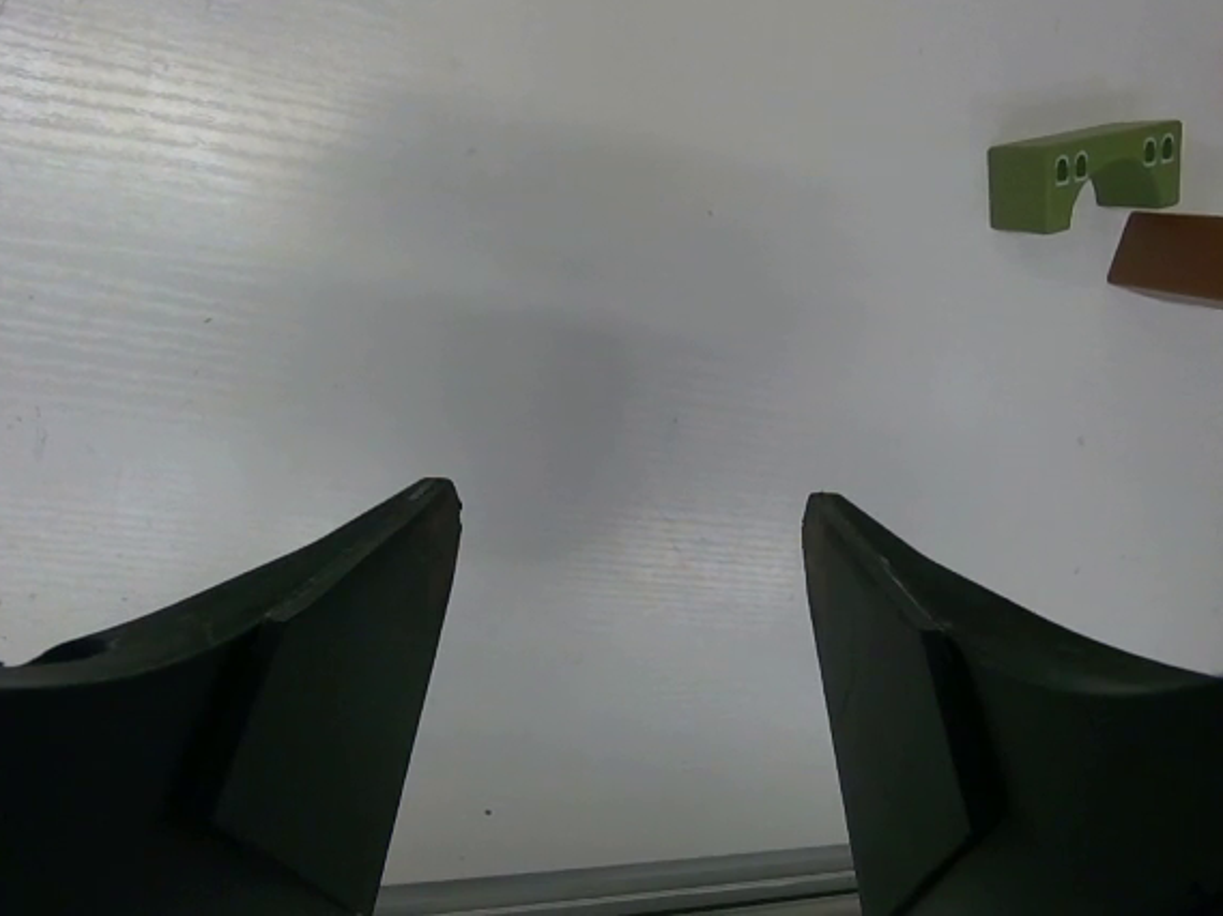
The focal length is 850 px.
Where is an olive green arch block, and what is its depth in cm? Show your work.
Location: (1129, 162)
Edge pixels: (992, 196), (1180, 159)
Apparent size = √((1180 − 992)² + (196 − 159)²) = 192 px
Physical size ≈ 6.6 cm
Depth = focal length × physical size ÷ apparent size = 850 × 6.6 ÷ 192 = 29.2 cm
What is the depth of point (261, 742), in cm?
7.9
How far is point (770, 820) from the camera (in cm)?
35.8
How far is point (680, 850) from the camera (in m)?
0.35
